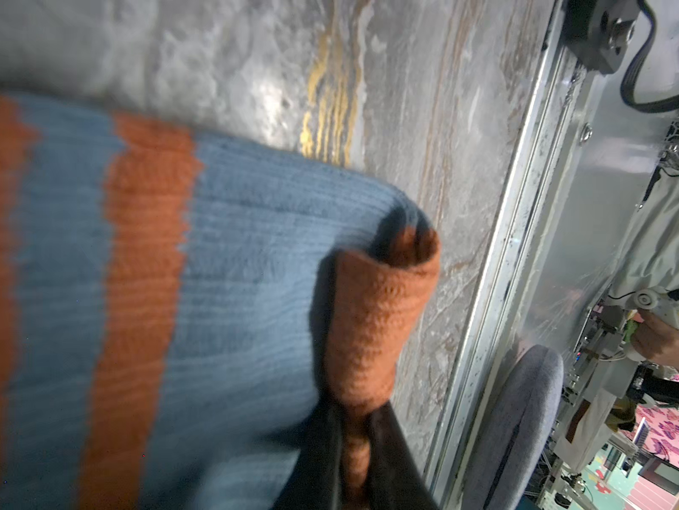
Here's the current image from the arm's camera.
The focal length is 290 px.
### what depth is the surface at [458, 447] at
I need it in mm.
221 mm

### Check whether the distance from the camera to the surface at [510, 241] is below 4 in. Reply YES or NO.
NO

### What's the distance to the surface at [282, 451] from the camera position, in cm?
8.2 cm

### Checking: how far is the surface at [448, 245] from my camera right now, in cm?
11.5 cm

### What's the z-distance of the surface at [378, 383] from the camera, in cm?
7.8 cm

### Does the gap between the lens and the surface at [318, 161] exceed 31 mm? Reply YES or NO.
YES

